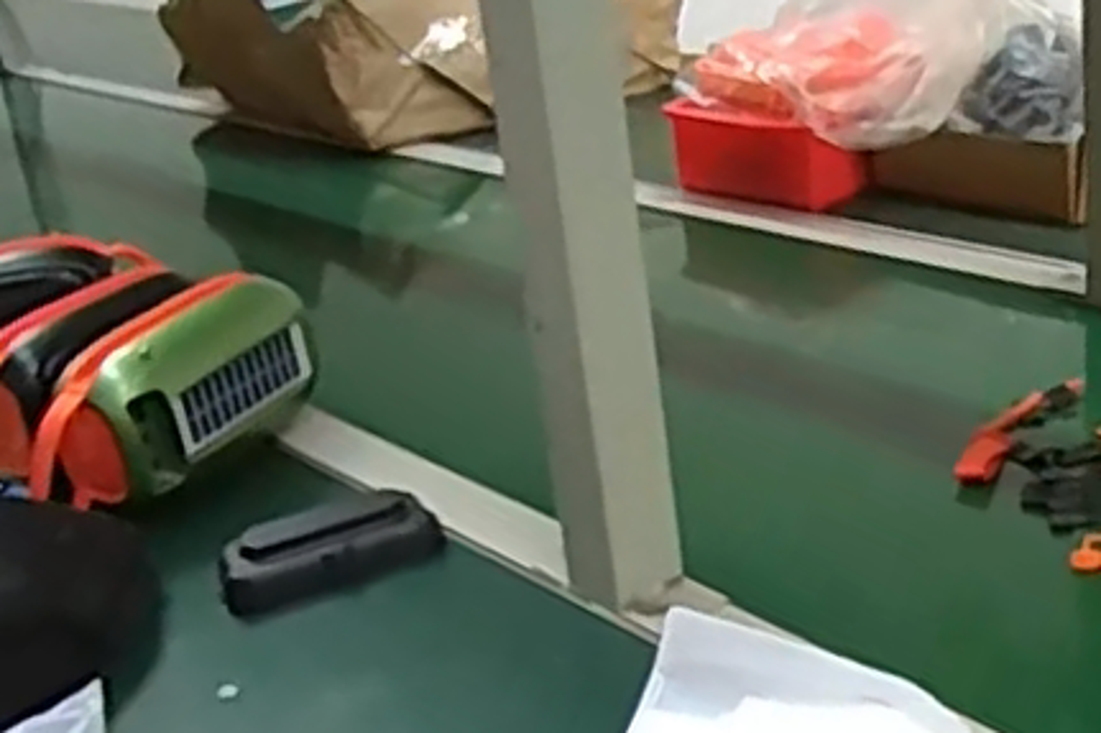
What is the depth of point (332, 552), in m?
0.741
